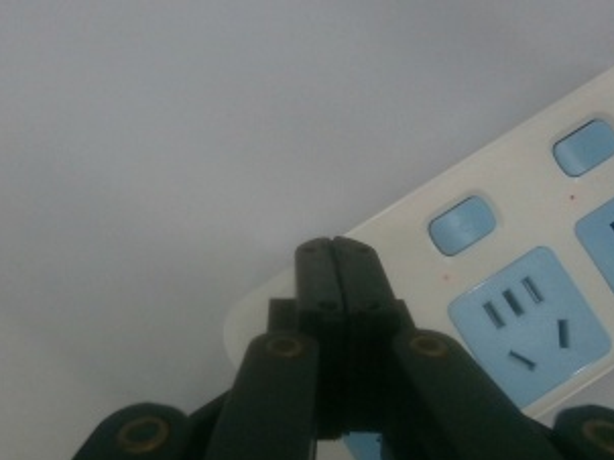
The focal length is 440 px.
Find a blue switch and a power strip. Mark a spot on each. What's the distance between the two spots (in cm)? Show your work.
Blue switch: at (588, 147), depth ~ 12.5 cm
Power strip: at (551, 249), depth ~ 12.3 cm
Gap in the image plane ~ 3.1 cm
Depth gap = 12.5 - 12.3 = 0.2 cm
Distance = sqrt(gap in the image plane**2 + depth gap**2) = sqrt(3.1**2 + 0.2**2) = 3.1 cm
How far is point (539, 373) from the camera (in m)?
0.120
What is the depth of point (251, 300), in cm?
12.5
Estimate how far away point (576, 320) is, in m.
0.121
